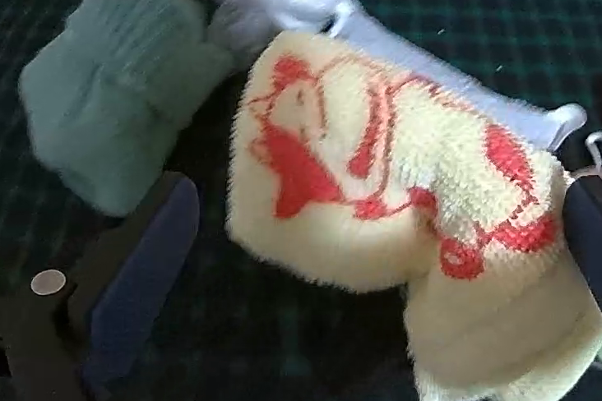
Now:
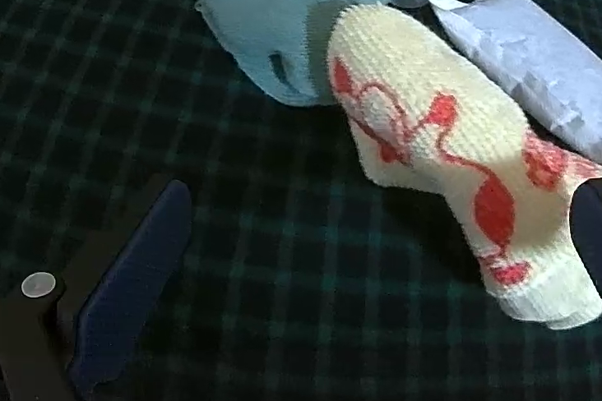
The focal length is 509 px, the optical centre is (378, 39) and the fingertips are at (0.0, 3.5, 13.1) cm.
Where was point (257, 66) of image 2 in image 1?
[75, 185]
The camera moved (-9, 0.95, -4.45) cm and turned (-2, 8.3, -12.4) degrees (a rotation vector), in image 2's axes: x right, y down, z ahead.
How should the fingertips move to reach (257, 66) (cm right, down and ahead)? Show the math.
Same point in image 1: (75, 185)
Lens distortion: too large to triangulate
Depth by eye ≈ 17.7 cm
Right of the camera = (x - centre x) × depth / focal length = (257 - 378) × 17.7 / 509 = -4.2 cm
Down from the camera = (y - centre y) × depth / focal length = (66 - 39) × 17.7 / 509 = 0.9 cm
From the fingertips = (right, down, depth) - fingertips = (-4.2, 0.9, 17.7) - (0.0, 3.5, 13.1) = (-4.2, -2.6, 4.6) cm
If I closed now, would that point be between the fingertips? no
